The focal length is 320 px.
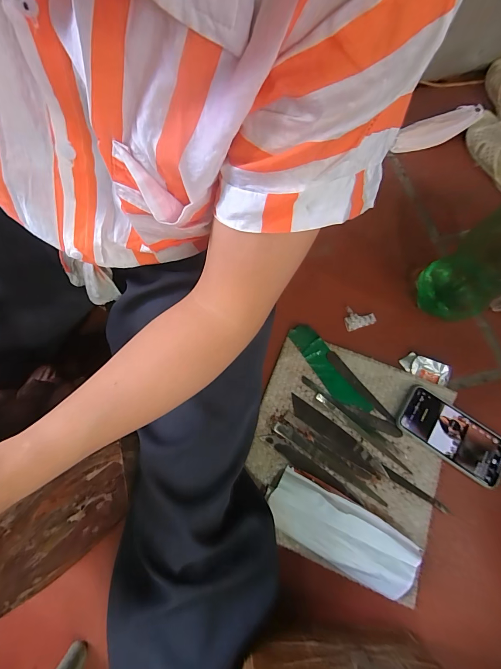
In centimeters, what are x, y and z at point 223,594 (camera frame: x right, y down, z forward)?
(-3.1, 27.4, 34.5)

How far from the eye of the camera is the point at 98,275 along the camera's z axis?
34.2 cm

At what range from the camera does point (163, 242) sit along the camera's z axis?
0.904 ft

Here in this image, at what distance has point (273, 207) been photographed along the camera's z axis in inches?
7.43

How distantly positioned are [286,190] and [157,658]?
18.05 inches

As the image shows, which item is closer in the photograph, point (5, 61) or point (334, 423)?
point (5, 61)

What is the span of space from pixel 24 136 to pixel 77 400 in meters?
0.192

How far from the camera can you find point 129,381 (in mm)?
228

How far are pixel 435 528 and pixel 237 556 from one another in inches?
12.41

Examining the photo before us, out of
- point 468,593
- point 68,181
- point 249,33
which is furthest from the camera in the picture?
point 468,593

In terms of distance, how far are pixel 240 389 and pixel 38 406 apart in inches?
8.30

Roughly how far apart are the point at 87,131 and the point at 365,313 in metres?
0.486

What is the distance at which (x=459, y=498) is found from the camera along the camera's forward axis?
0.496 meters

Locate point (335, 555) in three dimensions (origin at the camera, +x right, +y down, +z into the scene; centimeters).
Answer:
(10.8, 28.8, 43.7)

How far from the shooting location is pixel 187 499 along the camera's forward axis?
1.044 feet

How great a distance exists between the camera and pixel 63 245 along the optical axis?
0.279 meters

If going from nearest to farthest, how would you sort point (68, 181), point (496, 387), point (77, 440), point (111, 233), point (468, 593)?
point (77, 440)
point (68, 181)
point (111, 233)
point (468, 593)
point (496, 387)

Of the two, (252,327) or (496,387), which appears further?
(496,387)

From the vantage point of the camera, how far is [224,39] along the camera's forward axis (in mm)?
142

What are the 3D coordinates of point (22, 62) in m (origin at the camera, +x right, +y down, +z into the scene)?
(-0.141, -0.168, 0.184)

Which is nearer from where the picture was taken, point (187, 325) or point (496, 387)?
point (187, 325)

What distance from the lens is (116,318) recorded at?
0.370 metres

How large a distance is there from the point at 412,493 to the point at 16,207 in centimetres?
58.1
